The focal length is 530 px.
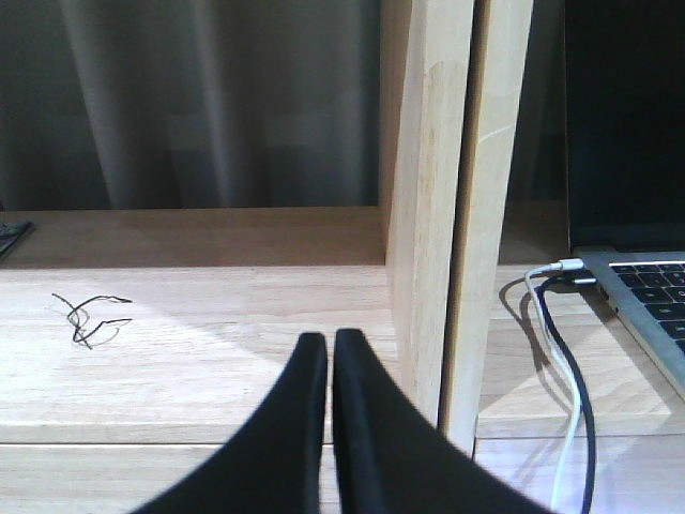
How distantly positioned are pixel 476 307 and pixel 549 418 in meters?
0.094

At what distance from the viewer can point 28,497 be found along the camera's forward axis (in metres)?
0.339

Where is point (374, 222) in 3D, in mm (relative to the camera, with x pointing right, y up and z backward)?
(43, 13, -538)

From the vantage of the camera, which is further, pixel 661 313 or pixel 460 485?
pixel 661 313

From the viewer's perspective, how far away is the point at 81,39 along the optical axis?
560 millimetres

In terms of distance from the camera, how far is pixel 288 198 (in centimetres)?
64.9

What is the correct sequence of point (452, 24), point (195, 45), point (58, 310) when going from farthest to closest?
point (195, 45), point (58, 310), point (452, 24)

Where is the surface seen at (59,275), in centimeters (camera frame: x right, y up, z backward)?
(-23.4, -3.5, -45.8)

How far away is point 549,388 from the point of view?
0.326 meters

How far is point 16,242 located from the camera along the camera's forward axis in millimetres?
517

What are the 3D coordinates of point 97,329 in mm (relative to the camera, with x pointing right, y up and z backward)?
(-170, -69, -388)

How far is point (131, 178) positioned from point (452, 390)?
1.566 feet

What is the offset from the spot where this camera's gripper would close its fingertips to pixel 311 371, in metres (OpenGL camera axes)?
(-0.004, 0.005, 0.025)

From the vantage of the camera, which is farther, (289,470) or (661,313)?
(661,313)

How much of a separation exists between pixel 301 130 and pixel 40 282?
313 millimetres

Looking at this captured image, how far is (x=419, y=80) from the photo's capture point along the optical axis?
0.230 meters

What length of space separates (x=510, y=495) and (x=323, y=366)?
0.044m

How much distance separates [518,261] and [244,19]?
0.369 metres

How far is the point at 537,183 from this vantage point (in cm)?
61.2

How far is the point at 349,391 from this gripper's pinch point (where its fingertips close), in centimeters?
3.1

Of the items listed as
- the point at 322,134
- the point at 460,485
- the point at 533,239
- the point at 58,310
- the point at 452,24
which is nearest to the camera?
the point at 460,485

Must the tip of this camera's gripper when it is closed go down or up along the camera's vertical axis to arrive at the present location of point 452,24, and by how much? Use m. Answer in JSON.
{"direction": "up", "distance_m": 0.112}

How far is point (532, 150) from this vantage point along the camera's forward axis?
59.3cm

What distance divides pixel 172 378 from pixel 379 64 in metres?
0.397

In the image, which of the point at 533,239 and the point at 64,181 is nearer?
the point at 533,239

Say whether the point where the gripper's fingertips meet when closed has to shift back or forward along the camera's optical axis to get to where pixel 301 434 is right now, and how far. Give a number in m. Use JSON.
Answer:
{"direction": "back", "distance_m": 0.044}

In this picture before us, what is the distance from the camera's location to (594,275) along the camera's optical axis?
41.1cm
